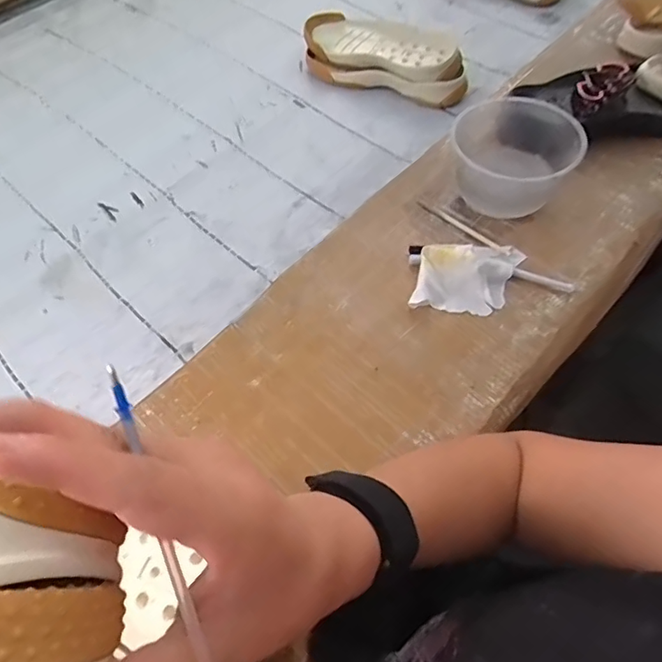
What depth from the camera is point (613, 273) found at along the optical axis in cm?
57.0

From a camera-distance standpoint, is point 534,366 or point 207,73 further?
point 207,73

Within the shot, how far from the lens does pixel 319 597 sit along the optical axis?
0.624ft

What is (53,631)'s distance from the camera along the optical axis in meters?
0.13

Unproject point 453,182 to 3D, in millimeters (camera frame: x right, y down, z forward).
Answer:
(143, -173, 598)

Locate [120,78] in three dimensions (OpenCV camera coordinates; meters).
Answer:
(-0.349, -0.418, 0.837)

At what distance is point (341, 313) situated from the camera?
53.1 centimetres

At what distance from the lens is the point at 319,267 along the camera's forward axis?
1.847ft

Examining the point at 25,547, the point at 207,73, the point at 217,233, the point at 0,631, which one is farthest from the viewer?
the point at 207,73

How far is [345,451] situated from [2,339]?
0.41m

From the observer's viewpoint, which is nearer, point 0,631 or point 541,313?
point 0,631

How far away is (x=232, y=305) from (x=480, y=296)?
0.884 ft

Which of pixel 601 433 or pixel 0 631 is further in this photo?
pixel 601 433

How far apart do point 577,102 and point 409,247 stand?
12.26 inches

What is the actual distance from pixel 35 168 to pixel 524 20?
829mm

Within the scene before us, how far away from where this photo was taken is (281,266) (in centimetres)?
60.4

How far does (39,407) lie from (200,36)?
93.9 centimetres

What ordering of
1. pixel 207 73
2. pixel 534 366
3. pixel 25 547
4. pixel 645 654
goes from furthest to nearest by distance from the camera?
pixel 207 73 > pixel 534 366 > pixel 645 654 > pixel 25 547

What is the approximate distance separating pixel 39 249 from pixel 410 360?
48.5 centimetres

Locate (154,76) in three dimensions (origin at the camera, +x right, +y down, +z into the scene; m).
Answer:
(-0.292, -0.421, 0.836)

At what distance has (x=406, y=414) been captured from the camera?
473mm

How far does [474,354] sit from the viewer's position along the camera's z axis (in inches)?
19.70

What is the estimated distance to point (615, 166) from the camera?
62.8cm
